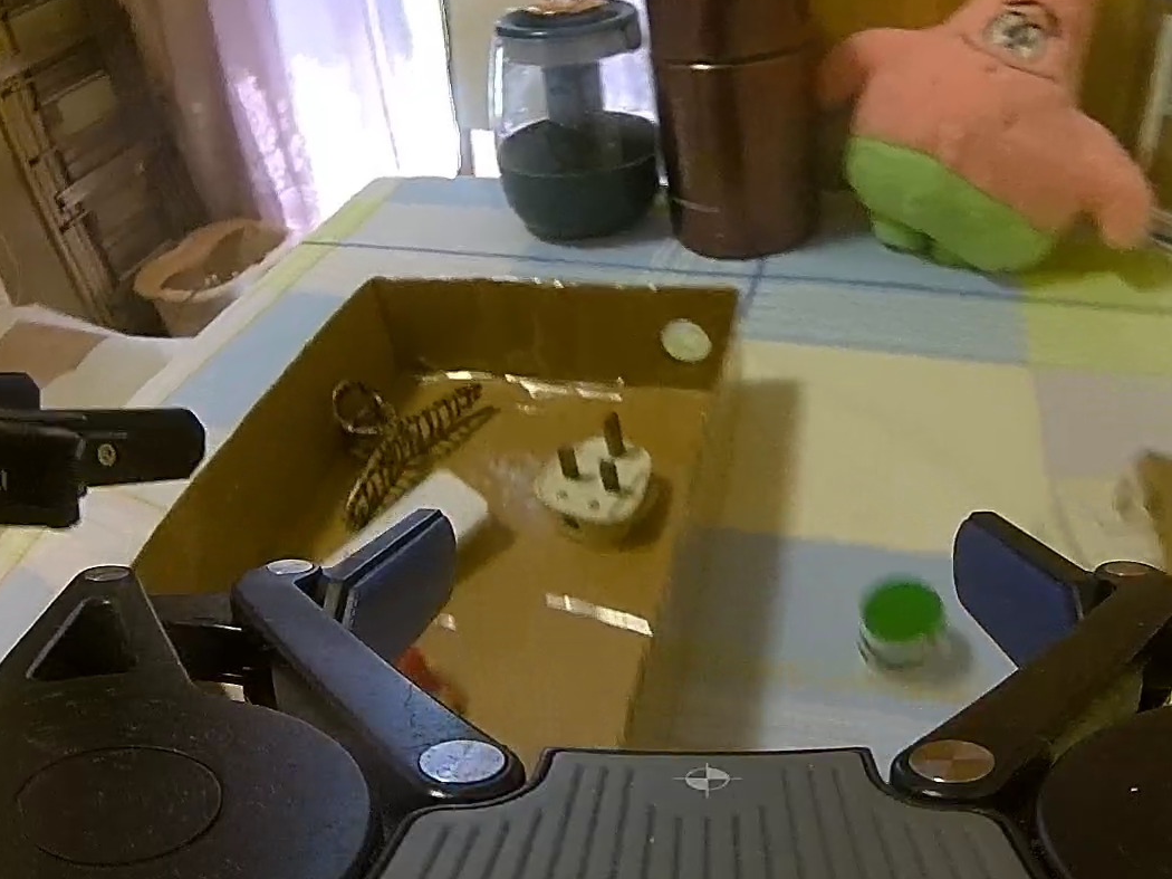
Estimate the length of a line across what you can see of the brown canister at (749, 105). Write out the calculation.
Physical size ≈ 10.4 cm
Edges: (659, 115), (814, 98)
Apparent size = √((814 − 659)² + (115 − 98)²) = 156 px
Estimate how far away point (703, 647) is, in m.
0.313
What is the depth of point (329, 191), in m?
1.829
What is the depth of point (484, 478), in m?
0.400
